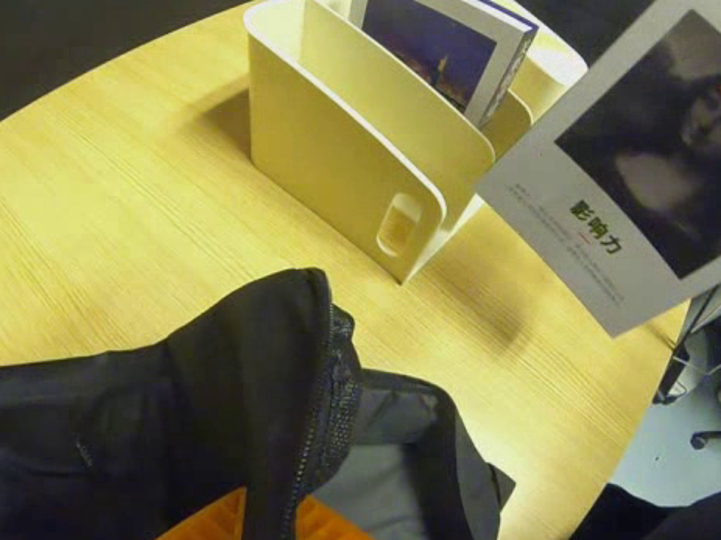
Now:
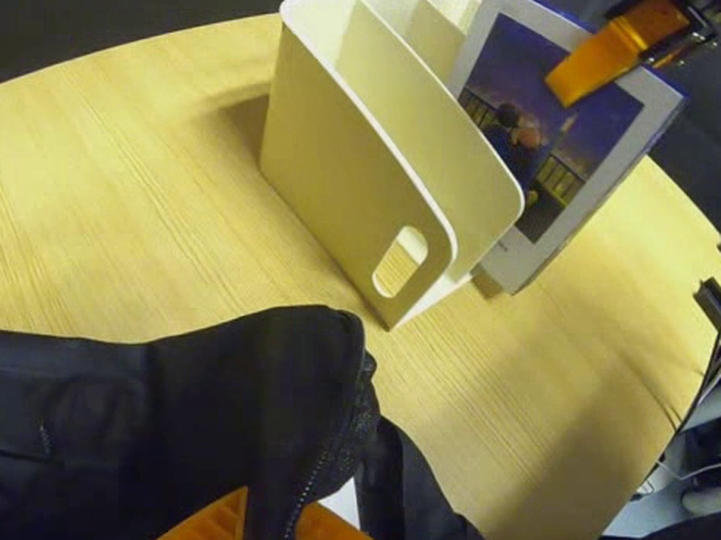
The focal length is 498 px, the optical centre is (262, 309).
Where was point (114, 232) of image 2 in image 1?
[139, 247]
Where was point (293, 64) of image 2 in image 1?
[264, 69]
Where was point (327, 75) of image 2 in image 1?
[295, 72]
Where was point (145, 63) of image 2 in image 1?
[116, 84]
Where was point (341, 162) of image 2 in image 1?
[327, 149]
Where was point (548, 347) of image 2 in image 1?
[547, 275]
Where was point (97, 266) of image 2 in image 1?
[134, 280]
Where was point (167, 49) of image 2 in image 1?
[132, 67]
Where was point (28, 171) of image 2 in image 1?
[42, 207]
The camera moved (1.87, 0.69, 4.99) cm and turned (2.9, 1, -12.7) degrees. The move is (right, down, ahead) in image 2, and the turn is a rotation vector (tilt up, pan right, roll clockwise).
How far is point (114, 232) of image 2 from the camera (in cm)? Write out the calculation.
Match in image 1: (139, 247)
Lens distortion: too large to triangulate
Estimated depth ≈ 41.8 cm
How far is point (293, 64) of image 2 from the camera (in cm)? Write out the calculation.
Match in image 1: (264, 69)
Lens distortion: too large to triangulate
Estimated depth ≈ 33.2 cm
